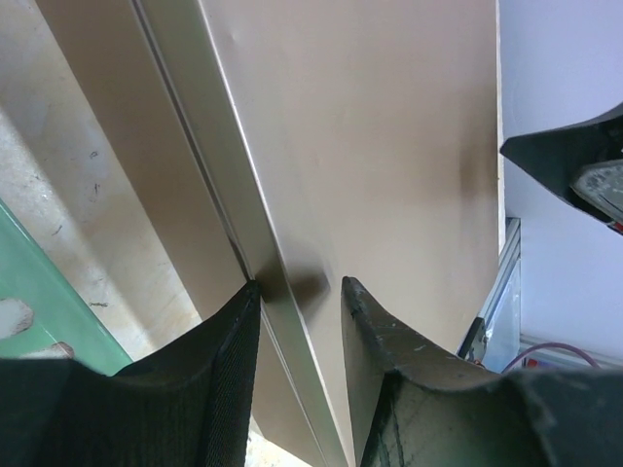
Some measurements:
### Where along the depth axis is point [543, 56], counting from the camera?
21.3 inches

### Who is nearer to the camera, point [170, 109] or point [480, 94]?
point [170, 109]

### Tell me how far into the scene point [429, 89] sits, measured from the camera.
7.0 inches

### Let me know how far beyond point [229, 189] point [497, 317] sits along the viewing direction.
21.6 inches

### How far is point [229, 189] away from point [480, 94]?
6.6 inches

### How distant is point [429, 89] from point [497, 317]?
22.8 inches

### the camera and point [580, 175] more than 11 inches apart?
no

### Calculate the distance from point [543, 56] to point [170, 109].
22.7 inches

